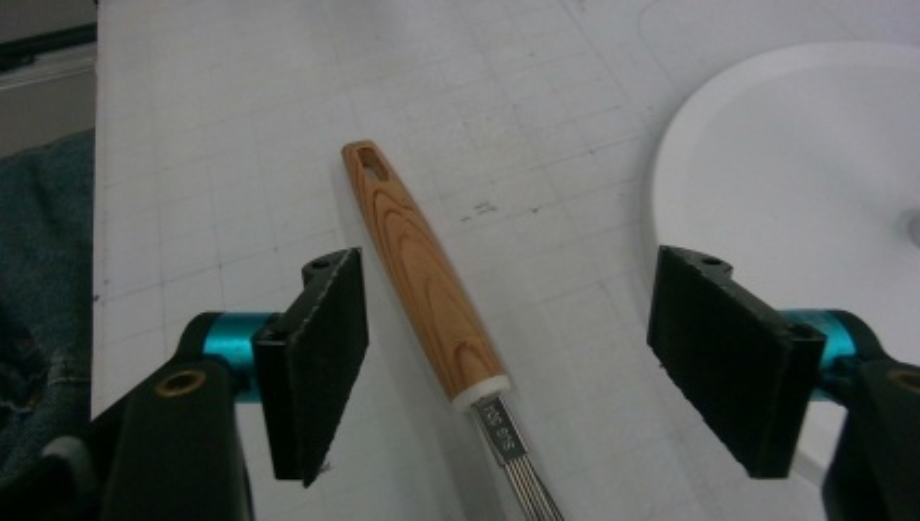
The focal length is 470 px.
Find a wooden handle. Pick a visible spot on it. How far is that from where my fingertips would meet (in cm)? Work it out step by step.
Where the fingertips would meet: at (496, 287), depth ≈ 11.2 cm
Wooden handle: at (424, 276), depth ≈ 16.0 cm
Forward = object depth - fingertip depth = 16.0 - 11.2 = 4.8 cm
Right of the fingertips ≈ -2.1 cm
Down from the fingertips ≈ -0.1 cm
Straight-line distance = √(forward² + right² + down²) = √(4.8² + (-2.1)² + (-0.1)²) = 5.2 cm
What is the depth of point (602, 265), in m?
0.183
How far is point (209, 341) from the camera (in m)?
0.072
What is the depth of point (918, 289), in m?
0.161
